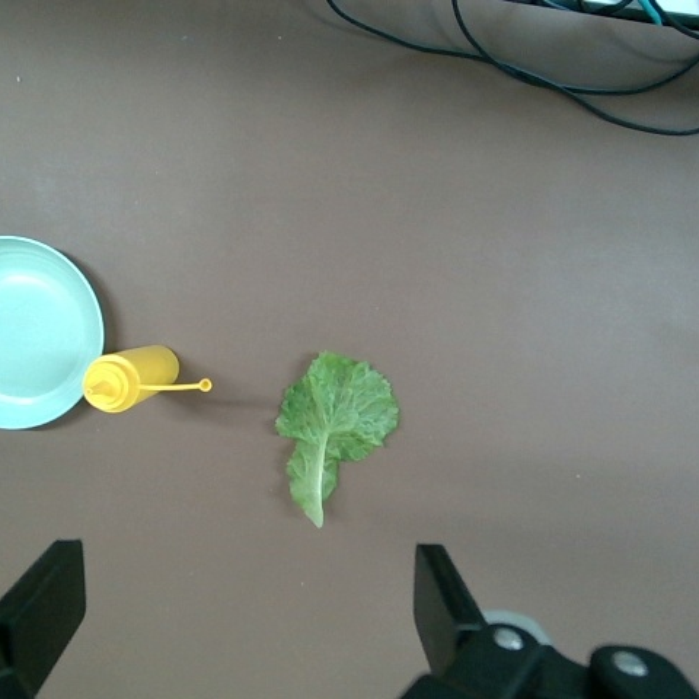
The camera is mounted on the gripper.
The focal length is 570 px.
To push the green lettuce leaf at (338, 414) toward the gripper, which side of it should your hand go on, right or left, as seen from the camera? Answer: right
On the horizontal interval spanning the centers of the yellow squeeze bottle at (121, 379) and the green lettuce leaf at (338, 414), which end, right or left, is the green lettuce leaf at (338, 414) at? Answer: right
